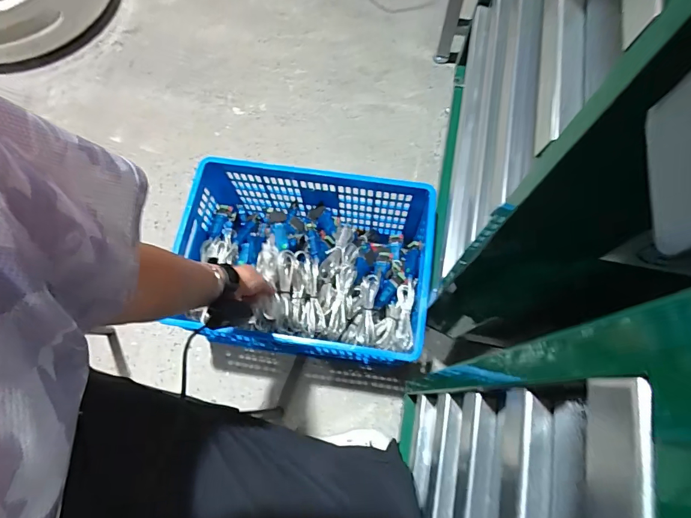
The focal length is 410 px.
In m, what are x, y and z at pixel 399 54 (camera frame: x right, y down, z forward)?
(0.158, -0.596, 1.206)

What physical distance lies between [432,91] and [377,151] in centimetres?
27.2

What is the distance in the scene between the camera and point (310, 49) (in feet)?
4.162

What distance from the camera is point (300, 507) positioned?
0.397m

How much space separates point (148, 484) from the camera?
37.6 centimetres

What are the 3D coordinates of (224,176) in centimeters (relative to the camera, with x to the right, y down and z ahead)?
(-26.3, -17.9, 89.7)

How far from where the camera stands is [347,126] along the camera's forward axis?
3.785 ft

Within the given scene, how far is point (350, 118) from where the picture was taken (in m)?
1.167

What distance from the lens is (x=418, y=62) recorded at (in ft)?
3.911

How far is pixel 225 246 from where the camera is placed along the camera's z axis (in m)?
0.862

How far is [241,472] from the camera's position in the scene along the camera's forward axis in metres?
0.400

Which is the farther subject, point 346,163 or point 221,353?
point 346,163

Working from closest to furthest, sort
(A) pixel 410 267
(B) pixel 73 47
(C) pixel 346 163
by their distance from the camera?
(A) pixel 410 267, (C) pixel 346 163, (B) pixel 73 47

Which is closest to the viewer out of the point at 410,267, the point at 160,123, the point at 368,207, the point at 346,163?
the point at 410,267

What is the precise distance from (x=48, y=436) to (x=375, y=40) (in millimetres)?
1287

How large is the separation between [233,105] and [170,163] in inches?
9.95

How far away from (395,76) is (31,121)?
1.089 m

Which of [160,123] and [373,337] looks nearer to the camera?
[373,337]

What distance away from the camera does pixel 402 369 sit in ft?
3.105

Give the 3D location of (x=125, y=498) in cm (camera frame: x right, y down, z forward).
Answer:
(-19.4, 21.2, 36.6)

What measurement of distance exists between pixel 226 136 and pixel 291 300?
0.643 metres

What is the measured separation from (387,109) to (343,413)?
2.657 ft

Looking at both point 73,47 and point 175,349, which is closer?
point 175,349
